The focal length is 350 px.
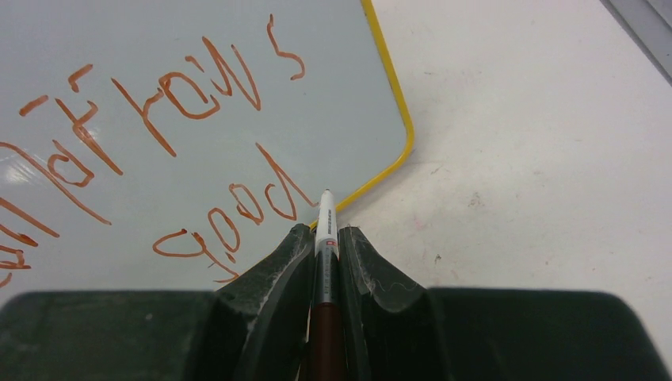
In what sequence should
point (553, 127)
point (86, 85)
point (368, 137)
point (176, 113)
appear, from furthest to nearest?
point (553, 127) > point (368, 137) > point (176, 113) > point (86, 85)

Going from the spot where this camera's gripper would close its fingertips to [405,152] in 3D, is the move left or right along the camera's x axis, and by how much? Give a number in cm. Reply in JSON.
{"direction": "right", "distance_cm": 5.4}

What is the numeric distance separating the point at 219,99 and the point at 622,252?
0.273 metres

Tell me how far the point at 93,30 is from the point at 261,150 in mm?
96

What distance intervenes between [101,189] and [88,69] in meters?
0.062

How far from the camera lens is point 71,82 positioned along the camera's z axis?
6.02 inches

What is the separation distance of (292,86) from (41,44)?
11.2cm

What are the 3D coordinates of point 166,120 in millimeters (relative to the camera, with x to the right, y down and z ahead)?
(-86, -36, 176)

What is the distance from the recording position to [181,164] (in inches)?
7.54

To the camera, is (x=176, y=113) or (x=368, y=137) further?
(x=368, y=137)

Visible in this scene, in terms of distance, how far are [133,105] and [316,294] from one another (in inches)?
5.34

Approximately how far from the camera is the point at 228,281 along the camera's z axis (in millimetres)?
248

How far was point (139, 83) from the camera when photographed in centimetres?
16.4

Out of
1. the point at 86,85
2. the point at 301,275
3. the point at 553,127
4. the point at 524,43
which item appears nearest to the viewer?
the point at 301,275

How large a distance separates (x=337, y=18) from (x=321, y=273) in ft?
0.467

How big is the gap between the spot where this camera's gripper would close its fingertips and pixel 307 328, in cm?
5.8

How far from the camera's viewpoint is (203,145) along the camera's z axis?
0.191 meters

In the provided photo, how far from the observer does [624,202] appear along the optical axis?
0.794 feet

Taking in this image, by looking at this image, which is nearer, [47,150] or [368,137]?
[47,150]

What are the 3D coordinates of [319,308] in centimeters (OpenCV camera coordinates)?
(-0.4, 3.3, 9.5)

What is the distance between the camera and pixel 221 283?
246 mm

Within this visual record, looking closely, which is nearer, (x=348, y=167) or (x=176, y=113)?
(x=176, y=113)

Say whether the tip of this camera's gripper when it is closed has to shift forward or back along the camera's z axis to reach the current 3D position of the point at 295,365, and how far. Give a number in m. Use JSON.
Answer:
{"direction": "back", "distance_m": 0.074}

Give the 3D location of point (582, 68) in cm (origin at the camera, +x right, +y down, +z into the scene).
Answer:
(22.0, -10.7, 29.9)

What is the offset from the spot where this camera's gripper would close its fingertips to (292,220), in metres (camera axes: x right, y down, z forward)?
(-0.026, 0.003, 0.095)

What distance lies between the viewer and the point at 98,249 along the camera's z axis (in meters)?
0.197

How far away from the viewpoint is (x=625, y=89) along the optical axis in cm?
28.3
